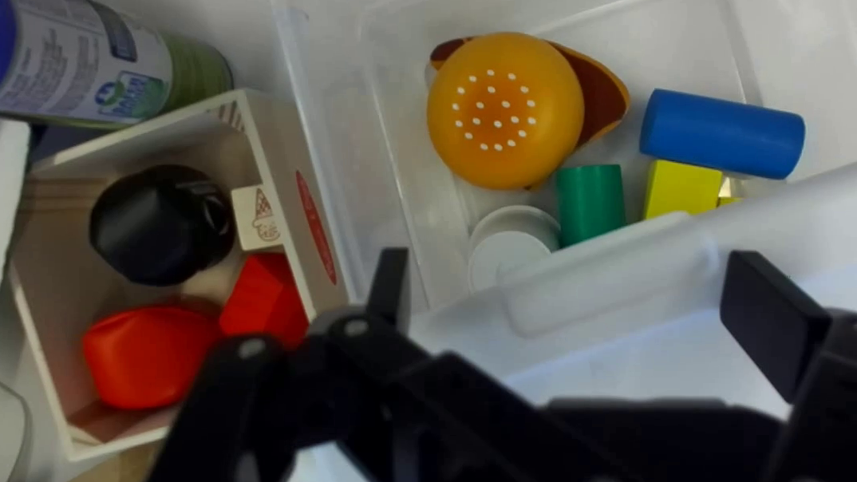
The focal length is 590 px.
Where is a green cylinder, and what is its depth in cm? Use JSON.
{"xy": [590, 204], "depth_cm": 25.0}
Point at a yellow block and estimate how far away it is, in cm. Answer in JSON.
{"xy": [681, 187], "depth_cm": 25.8}
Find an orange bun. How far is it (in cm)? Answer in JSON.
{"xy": [501, 111], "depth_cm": 25.3}
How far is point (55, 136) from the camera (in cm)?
25.8
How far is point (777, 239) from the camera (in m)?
0.155
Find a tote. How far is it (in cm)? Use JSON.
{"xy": [314, 76], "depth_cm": 19.9}
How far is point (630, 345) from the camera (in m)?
0.166
